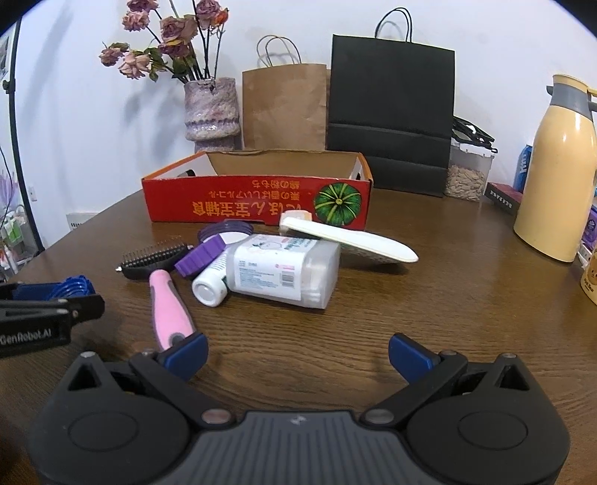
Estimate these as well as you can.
> Could you estimate how far the spot at pixel x=269, y=341 is from the camera (inches)? Roughly is fine.
Around 8 inches.
> Guess how far the brown paper bag at x=284, y=106 is from the lens. I need it in inches. Roughly is fine.
Around 21 inches.
> Tell me which of the open red cardboard box at x=258, y=205 and the black paper bag at x=390, y=118 sits nearer to the lens.
The open red cardboard box.
> Find the depth of the small white bottle at x=210, y=284. I need it in inches. Roughly is fine.
Around 8 inches.
> Where along the depth axis is the pink-handled pet comb at x=168, y=303, counting from the camera (inches)? Roughly is fine.
Around 8 inches.
> How far from the camera would you say the purple cap at x=201, y=255 is (inches)? Roughly is fine.
Around 9 inches.
> Report the depth value at the spot at pixel x=235, y=46. I need it in inches. Roughly is fine.
Around 20 inches.
> What's the spatial distance between the pink-handled pet comb at x=168, y=303 and the brown paper bag at x=284, y=106 (inches)? Roughly is fine.
Around 20 inches.
